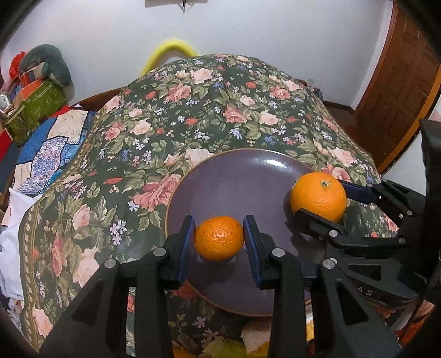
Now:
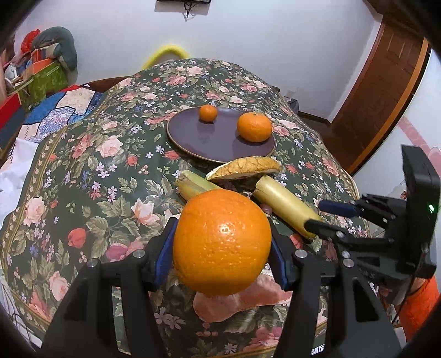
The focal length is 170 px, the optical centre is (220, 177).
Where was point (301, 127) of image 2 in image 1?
[357, 158]
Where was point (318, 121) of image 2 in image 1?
[341, 109]
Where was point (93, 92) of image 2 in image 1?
[85, 113]
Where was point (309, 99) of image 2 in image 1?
[330, 87]
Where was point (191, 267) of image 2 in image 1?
moved
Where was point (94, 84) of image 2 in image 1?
[86, 103]
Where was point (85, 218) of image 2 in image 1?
out of view
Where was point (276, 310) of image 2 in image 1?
out of view
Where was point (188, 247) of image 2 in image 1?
moved
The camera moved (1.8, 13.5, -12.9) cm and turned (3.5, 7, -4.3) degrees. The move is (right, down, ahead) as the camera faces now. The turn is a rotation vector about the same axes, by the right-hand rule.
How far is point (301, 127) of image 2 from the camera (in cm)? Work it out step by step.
Same point in image 1: (357, 158)
Lens distortion: too large to triangulate
Depth ≈ 41.5 cm
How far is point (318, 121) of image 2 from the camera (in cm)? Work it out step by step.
Same point in image 1: (341, 109)
Lens distortion: too large to triangulate
Depth ≈ 196.0 cm
